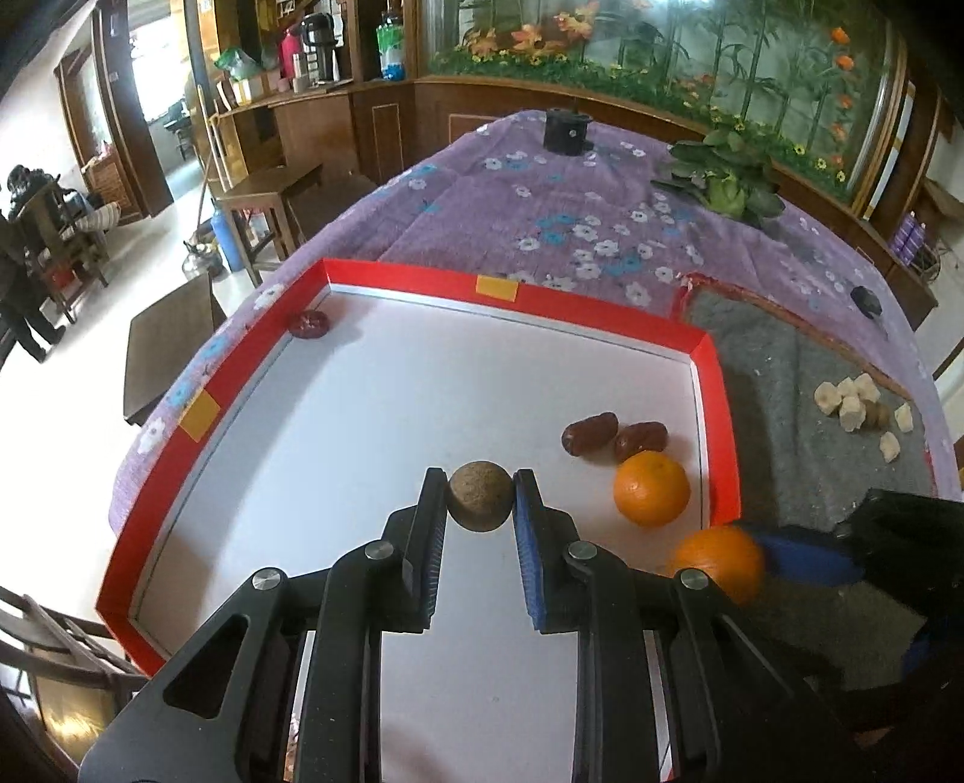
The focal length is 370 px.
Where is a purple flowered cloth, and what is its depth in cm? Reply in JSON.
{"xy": [541, 205], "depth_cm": 32.4}
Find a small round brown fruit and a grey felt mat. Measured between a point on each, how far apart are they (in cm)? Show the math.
Small round brown fruit: at (479, 497), depth ~ 10.5 cm
Grey felt mat: at (796, 385), depth ~ 20.2 cm
Gap across the image ~ 24.2 cm
Depth gap = 20.2 - 10.5 = 9.7 cm
Straight-line distance = sqrt(gap across the image**2 + depth gap**2) = sqrt(24.2**2 + 9.7**2) = 26.1 cm
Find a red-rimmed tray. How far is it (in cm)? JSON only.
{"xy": [578, 306], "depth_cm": 20.5}
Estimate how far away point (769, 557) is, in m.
0.084
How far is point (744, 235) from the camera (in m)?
0.322
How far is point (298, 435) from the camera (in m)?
0.169
